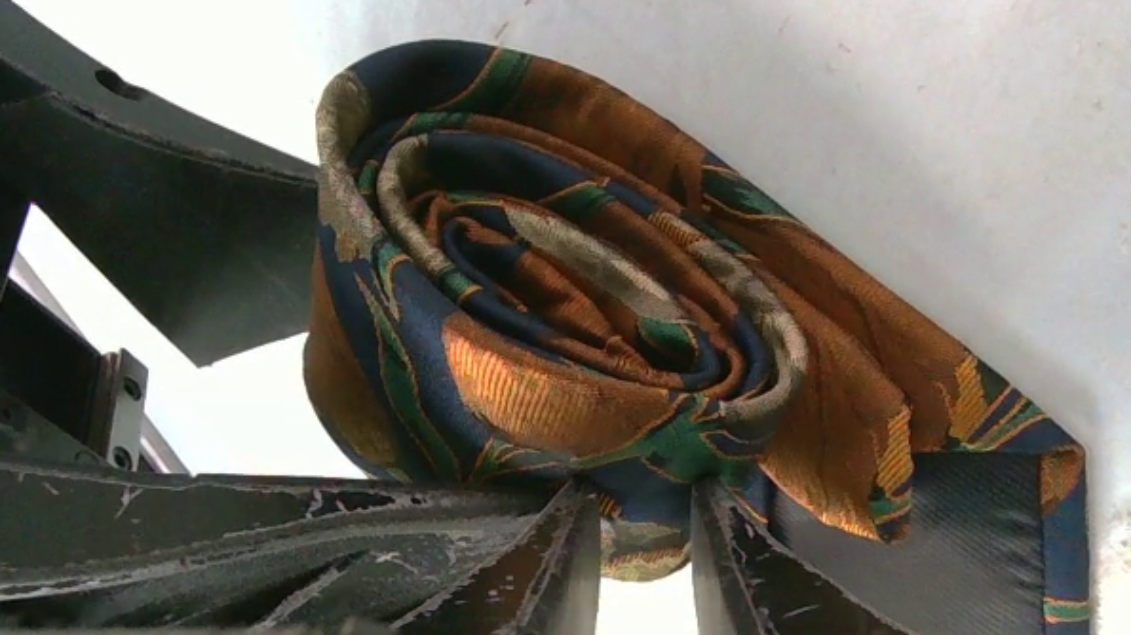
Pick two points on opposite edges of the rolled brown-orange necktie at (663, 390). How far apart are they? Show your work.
True size ≈ 6.5 cm
Opposite edges: (607, 520), (752, 185)
Size in pixels = √((752 - 607)² + (520 - 185)²) = 365 px
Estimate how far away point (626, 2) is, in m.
0.155
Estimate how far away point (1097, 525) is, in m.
0.131
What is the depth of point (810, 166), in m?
0.143
